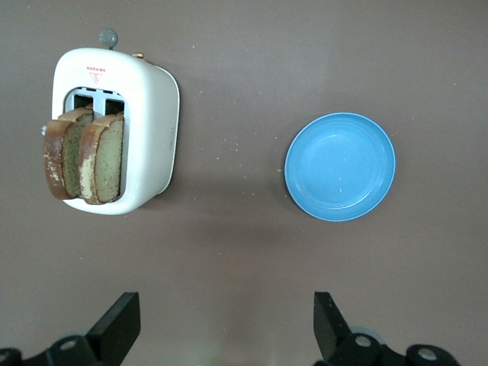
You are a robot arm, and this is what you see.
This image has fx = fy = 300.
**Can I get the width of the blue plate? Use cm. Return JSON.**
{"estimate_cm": 20.0}

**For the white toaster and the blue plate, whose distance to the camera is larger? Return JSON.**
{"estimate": "blue plate"}

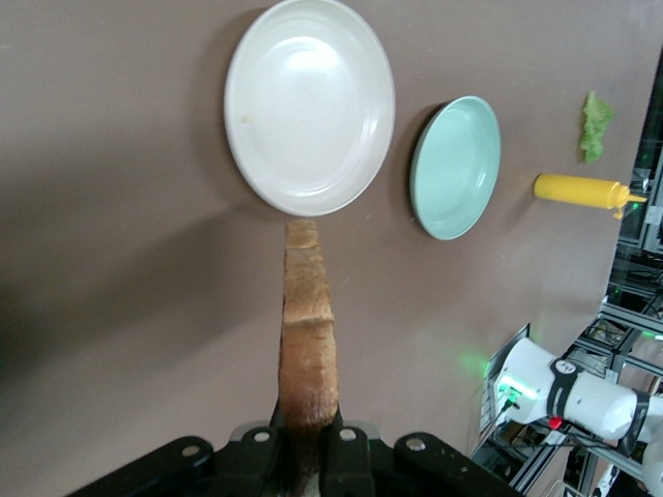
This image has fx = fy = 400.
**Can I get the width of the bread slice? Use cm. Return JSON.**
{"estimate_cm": 1.7}

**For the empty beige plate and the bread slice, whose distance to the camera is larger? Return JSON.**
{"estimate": "empty beige plate"}

